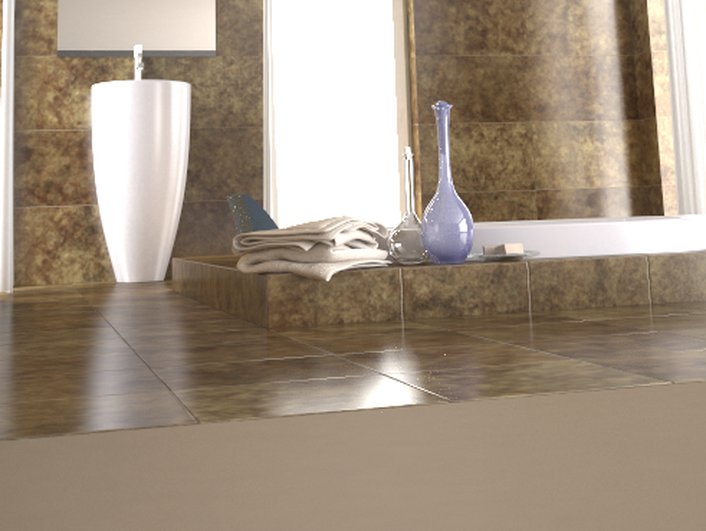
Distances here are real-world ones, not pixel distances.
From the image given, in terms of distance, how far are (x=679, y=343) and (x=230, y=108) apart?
4170 mm

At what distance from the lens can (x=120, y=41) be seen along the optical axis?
6079 millimetres

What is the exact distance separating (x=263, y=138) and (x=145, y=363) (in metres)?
3.92

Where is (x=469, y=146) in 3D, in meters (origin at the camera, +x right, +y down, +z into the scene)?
(0.61, -0.61, 6.55)

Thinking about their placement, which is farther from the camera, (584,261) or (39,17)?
(39,17)

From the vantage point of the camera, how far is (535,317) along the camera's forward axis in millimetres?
3041

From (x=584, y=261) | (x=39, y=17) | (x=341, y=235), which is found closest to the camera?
(x=341, y=235)

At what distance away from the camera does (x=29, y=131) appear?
6.00 meters

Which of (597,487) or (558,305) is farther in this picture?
(558,305)

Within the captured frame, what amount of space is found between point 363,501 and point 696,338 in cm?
137

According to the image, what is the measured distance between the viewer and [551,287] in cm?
323

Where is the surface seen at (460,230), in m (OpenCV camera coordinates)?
(0.27, -0.09, 3.18)

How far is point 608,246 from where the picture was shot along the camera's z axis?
11.2 feet

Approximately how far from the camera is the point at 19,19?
596cm

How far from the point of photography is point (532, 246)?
3390 millimetres

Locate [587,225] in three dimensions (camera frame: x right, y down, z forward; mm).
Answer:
(629, -106, 3394)

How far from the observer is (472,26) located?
6.54 metres

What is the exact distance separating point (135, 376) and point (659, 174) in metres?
4.89

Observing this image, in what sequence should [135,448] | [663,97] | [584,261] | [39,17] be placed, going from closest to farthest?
[135,448]
[584,261]
[39,17]
[663,97]

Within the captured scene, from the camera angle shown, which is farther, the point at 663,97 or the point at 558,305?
the point at 663,97

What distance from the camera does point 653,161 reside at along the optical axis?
6.67 m

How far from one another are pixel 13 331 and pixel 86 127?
9.61 ft

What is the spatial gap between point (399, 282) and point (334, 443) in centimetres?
166
